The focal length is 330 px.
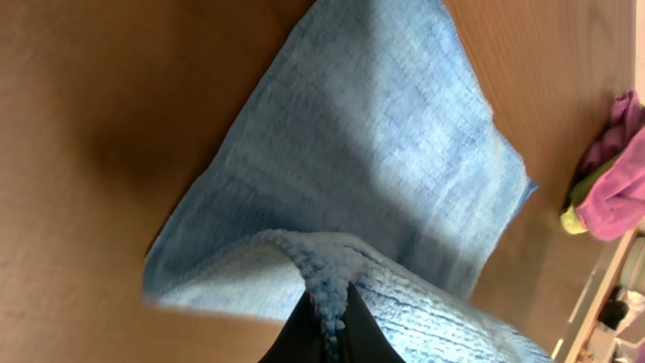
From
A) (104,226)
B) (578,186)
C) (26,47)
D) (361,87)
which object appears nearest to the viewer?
(26,47)

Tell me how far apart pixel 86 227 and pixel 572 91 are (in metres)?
0.435

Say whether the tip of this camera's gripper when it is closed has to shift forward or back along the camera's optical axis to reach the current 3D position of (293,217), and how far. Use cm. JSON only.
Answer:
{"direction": "forward", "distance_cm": 6.5}

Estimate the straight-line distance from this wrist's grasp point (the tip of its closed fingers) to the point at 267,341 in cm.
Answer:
10.2

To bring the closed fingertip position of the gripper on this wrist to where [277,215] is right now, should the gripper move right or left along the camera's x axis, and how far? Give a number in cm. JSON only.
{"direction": "left", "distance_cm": 2.2}

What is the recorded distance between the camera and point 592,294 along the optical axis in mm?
862

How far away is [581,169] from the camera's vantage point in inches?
17.57

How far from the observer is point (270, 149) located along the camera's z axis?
0.467ft

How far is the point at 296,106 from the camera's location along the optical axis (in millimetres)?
144

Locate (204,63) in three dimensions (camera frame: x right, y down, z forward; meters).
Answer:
(-0.043, -0.042, 0.116)

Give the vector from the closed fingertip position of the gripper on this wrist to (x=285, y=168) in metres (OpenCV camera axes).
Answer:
(-0.017, -0.040, 0.055)

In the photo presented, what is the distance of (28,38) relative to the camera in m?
0.087

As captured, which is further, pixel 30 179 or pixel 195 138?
pixel 195 138

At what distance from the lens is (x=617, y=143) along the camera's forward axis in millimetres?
434

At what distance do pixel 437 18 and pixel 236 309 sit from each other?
18.5 cm

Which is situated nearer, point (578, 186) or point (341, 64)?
point (341, 64)

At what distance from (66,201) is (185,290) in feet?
0.189

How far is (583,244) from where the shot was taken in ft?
2.039

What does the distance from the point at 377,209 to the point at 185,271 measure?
111mm

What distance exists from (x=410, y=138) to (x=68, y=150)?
0.164 metres

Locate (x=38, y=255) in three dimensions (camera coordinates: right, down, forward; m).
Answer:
(-0.091, 0.023, 0.102)

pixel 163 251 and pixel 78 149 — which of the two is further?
pixel 163 251

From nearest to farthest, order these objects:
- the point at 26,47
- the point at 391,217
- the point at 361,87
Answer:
the point at 26,47, the point at 361,87, the point at 391,217

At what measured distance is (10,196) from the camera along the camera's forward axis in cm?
9.4

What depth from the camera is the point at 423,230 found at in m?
0.239

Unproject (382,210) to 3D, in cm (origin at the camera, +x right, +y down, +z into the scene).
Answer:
(3.5, 1.7, 20.1)

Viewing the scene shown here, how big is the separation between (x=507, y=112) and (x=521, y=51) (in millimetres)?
47
